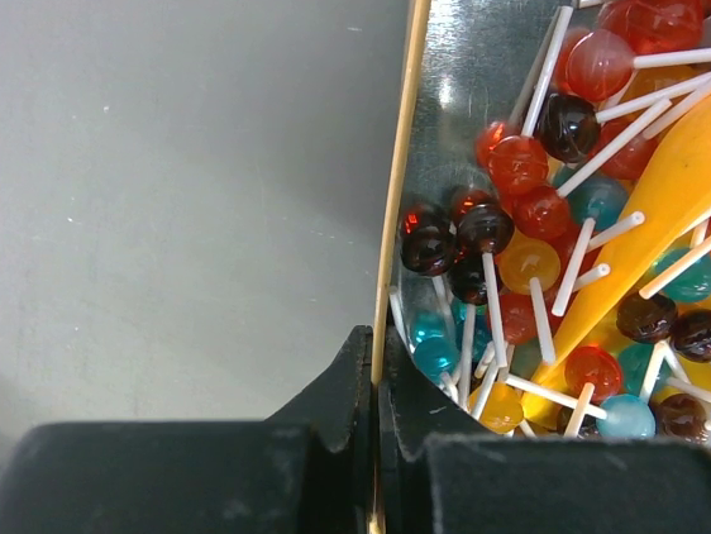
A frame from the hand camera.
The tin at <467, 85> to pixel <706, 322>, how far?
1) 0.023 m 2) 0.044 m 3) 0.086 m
3) 0.086 m
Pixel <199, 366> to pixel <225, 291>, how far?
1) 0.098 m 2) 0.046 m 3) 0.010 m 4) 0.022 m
2) 0.046 m
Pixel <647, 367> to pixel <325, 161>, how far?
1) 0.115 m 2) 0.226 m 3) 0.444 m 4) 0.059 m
1) 0.115 m
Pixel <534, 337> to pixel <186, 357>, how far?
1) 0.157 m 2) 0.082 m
1) 0.157 m
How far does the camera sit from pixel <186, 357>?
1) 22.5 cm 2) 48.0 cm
1) 22.5 cm
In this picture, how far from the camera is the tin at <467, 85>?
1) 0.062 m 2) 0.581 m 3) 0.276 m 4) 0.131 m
4) 0.131 m
